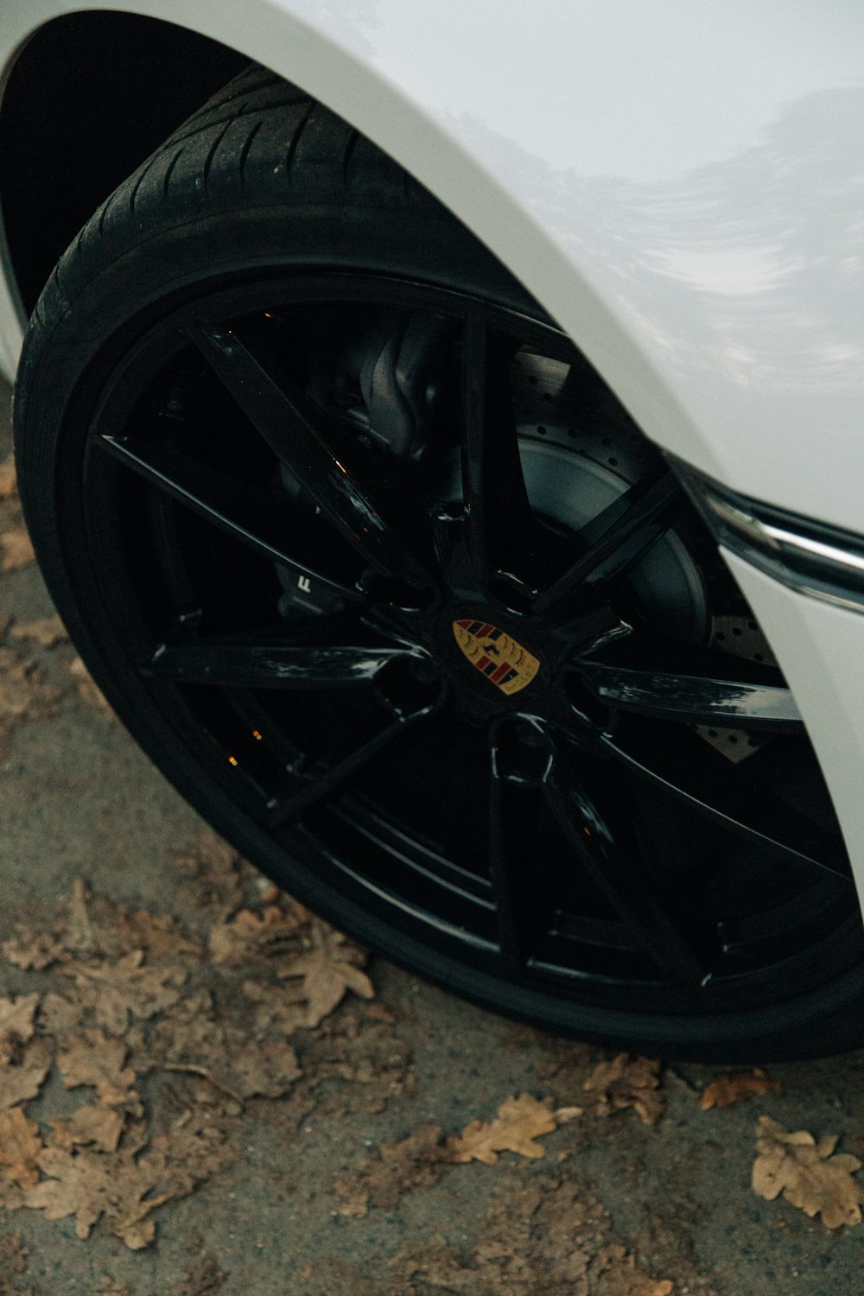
max dimension of the fallen oak leaf near (x=509, y=1130)	0.10 m
the wheel center cap range from camera	1.25 m
the dry brown leaf near (x=127, y=1179) tip-to-tip length	0.15 m
the wheel center cap near (x=496, y=655) to the fallen oak leaf near (x=509, y=1130) straight line	0.38 m
